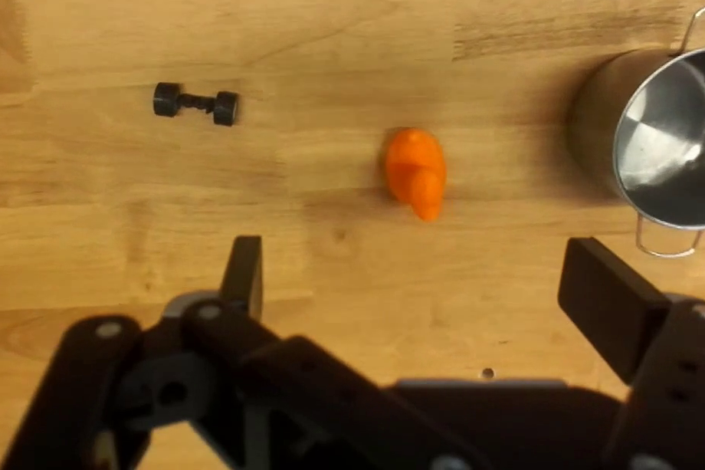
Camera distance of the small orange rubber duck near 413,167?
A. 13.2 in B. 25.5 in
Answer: A
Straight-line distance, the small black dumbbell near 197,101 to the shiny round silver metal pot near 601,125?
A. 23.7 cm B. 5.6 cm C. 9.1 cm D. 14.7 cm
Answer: A
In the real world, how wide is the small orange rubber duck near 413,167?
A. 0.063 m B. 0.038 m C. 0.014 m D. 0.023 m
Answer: B
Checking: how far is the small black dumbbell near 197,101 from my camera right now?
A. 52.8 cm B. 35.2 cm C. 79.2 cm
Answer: B
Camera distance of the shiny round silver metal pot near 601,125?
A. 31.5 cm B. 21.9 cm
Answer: A
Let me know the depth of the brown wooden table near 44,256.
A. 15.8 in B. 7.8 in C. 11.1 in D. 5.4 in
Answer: A
